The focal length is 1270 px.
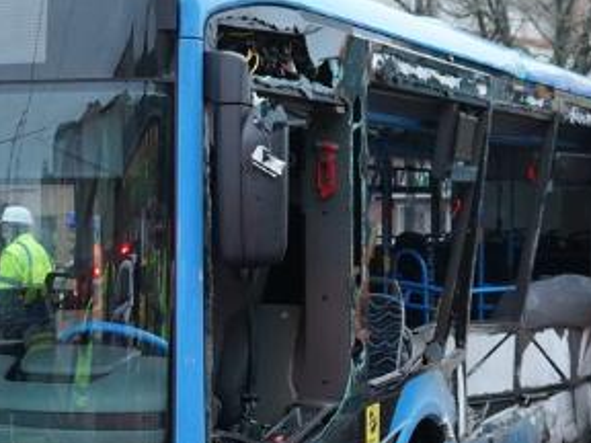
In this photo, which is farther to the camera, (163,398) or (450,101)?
(450,101)

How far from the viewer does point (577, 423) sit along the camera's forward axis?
28.8 feet

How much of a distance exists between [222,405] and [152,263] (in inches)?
30.5

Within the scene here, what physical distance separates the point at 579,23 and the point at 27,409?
2640 cm

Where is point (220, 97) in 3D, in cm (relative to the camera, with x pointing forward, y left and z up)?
(383, 22, 37)

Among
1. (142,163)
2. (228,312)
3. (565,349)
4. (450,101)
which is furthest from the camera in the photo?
(565,349)

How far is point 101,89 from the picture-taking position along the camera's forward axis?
3769 mm

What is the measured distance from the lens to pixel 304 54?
465 cm

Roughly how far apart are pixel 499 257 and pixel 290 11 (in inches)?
162

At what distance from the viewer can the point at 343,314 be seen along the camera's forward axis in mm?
4797

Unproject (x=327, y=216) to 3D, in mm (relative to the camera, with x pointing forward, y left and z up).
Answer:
(4824, -122, 19)

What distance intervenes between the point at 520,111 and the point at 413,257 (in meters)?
1.02

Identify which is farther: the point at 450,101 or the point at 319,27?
the point at 450,101

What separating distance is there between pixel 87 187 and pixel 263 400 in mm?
1302

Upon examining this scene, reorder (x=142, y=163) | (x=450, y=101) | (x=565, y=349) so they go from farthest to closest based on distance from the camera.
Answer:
(x=565, y=349)
(x=450, y=101)
(x=142, y=163)

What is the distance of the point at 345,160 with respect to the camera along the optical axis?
15.9 ft

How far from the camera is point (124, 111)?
12.3 ft

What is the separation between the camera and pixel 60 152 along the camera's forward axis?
3780 mm

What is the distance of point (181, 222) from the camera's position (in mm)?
3772

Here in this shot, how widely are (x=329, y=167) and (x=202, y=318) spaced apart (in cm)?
114

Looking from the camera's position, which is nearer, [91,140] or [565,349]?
[91,140]

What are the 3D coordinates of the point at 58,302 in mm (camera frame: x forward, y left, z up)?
(3811, 697, -240)

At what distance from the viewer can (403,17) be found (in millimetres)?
5780
